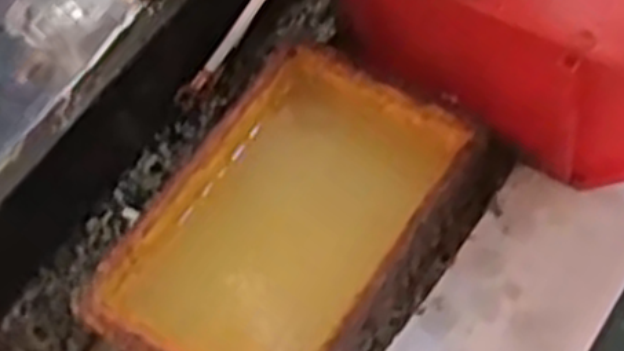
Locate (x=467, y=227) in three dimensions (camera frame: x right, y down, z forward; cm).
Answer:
(9.0, 3.0, 62.0)

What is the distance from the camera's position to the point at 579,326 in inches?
22.85

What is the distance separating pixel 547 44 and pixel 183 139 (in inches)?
9.51

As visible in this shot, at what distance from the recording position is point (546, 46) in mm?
557

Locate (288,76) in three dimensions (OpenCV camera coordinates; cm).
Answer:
(-1.3, -5.7, 62.5)

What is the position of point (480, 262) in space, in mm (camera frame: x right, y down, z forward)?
(95, 49, 610)

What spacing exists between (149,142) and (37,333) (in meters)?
0.13

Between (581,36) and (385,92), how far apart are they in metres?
0.12

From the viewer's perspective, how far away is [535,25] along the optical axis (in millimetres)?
557

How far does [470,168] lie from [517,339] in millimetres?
98

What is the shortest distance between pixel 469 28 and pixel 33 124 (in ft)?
0.79

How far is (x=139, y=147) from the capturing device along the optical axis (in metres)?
0.67

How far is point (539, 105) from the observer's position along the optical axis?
595mm

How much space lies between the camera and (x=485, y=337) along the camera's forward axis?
1.919ft

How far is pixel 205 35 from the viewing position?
64.5cm

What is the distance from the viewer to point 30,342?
61.9cm

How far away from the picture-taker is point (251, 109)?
613 millimetres

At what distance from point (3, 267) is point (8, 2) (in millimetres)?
153
